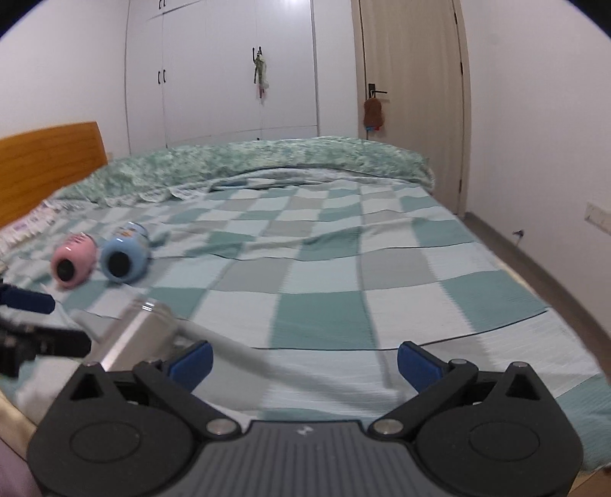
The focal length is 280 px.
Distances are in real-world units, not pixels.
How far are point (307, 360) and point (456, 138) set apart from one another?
231.3cm

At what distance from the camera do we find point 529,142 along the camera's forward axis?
1.162 m

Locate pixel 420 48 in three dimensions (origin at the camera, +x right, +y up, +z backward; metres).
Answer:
(0.844, 1.729, -1.547)

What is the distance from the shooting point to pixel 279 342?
26.7cm

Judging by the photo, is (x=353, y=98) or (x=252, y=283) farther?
(x=353, y=98)

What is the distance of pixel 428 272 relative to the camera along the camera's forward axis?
354 mm

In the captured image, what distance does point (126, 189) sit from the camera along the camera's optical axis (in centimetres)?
103.6

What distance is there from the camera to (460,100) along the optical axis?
5.619ft

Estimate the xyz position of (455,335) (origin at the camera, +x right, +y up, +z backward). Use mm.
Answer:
(138, -58, -240)

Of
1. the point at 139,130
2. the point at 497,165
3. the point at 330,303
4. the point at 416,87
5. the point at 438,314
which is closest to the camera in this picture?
the point at 438,314

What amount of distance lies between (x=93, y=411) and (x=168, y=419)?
0.070ft

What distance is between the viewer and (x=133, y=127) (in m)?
1.966

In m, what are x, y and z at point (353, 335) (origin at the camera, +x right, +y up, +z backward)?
(0.042, -0.059, -0.266)

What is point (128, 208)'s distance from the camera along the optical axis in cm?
86.7

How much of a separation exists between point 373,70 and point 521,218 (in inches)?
58.06

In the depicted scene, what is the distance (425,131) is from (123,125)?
8.536ft

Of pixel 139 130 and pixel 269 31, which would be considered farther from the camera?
pixel 139 130

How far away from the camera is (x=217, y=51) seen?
5.425 feet

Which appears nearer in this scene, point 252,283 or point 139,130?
point 252,283

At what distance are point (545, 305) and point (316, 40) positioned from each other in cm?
225.6

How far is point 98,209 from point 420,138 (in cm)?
213.4

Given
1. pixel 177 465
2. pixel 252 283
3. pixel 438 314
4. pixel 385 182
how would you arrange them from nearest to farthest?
pixel 177 465
pixel 438 314
pixel 252 283
pixel 385 182

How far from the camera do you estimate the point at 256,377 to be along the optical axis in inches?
8.79
